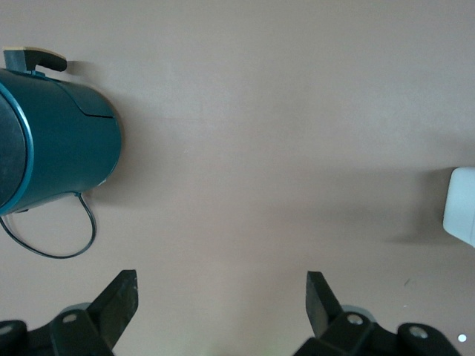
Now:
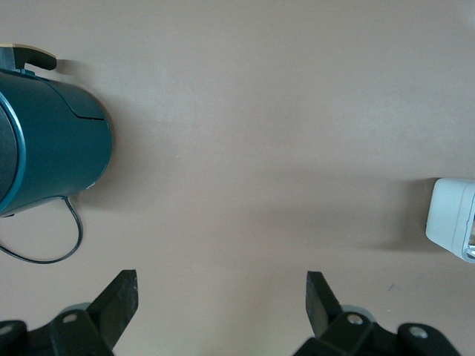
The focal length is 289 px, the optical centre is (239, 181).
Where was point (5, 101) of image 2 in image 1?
[14, 101]
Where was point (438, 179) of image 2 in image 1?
[455, 168]
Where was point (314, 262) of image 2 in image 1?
[327, 257]
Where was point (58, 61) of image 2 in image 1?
[68, 62]
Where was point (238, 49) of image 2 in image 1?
[242, 42]
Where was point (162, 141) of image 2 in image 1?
[169, 137]
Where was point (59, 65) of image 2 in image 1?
[70, 66]
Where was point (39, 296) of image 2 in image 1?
[58, 290]
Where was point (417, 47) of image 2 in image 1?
[430, 30]
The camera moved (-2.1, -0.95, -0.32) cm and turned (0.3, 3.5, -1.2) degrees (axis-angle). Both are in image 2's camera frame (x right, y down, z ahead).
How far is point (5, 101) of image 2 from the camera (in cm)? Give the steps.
In image 1: (14, 101)
Lens distortion: small
Corrected for the turn = (14, 101) rotated by (-0.3, -3.5, 1.2) degrees = (-14, 93)
Disparity in x = -14 - 5 = -19 px
Pixels from centre = -14 - 239 = -253 px
Depth = (focal length * move right - pixels from centre * move ahead) / disparity = (289 * (-2.1) - (-253) * (-0.32)) / (-19) = (-606.9 - 80.96) / (-19) = -687.86 / (-19) = 36.2 cm
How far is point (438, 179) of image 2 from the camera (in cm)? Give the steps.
In image 1: (455, 168)
Lens distortion: small
Corrected for the turn = (455, 168) rotated by (-0.3, -3.5, 1.2) degrees = (429, 174)
Disparity in x = 429 - 438 = -9 px, too small to triangulate
Depth ≈ 62.3 cm
